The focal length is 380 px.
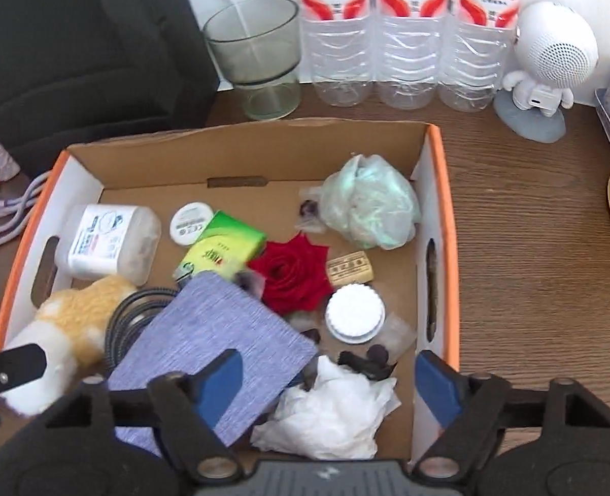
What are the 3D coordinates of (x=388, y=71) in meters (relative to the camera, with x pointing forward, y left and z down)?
(0.310, -0.073, -0.160)

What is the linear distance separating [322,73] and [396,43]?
75mm

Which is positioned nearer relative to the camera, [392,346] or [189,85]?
[392,346]

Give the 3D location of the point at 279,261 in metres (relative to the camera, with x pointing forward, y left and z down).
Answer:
(0.248, 0.017, 0.009)

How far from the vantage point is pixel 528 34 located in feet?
0.791

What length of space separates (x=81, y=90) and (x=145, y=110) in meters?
0.067

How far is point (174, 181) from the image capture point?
0.334 m

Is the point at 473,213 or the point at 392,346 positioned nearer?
the point at 392,346

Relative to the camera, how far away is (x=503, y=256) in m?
0.263

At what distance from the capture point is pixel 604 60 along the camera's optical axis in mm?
272

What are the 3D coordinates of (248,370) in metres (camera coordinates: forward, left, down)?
(0.208, 0.033, 0.070)

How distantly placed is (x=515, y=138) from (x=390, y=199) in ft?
0.610

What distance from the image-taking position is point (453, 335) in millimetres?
177

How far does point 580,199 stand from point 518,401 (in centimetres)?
29.5

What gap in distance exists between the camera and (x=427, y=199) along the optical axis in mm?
246

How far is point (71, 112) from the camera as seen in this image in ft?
0.978

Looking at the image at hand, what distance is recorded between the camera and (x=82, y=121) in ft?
1.016

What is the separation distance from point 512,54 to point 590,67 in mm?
75

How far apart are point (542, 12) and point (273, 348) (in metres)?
0.340

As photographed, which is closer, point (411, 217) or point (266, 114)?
point (411, 217)

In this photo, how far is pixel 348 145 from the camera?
0.896 ft
